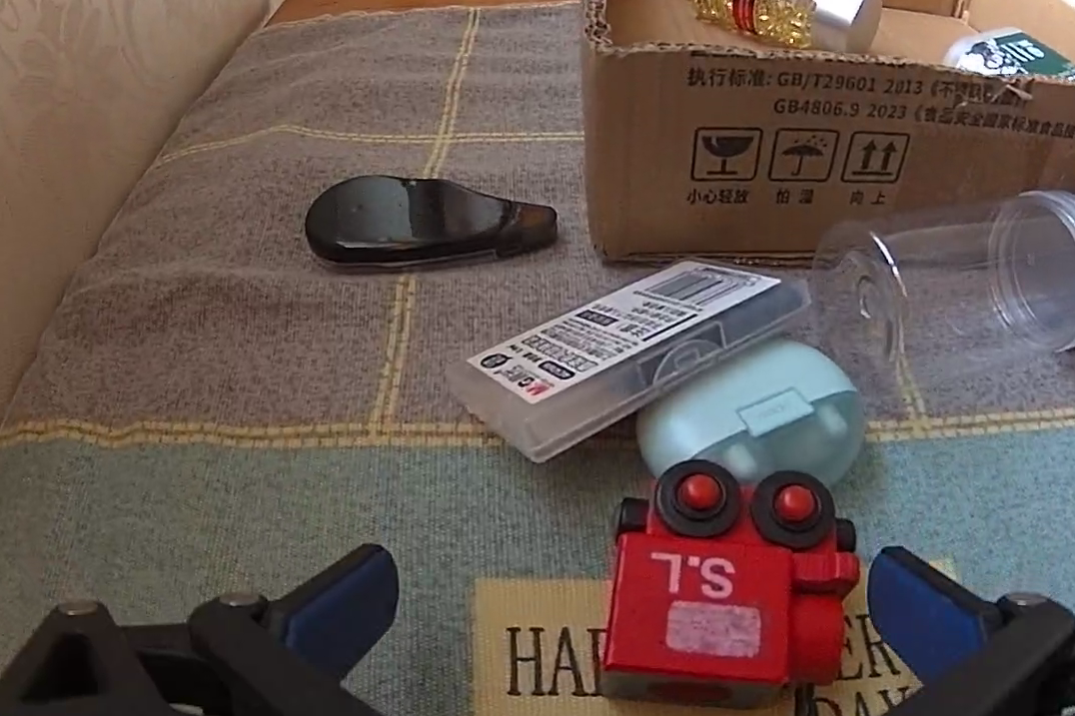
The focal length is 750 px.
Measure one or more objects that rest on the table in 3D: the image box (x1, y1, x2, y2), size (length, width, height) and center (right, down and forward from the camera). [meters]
- red toy train: [601, 459, 860, 707], [0.051, 0.047, 0.030], [0.040, 0.053, 0.151] m

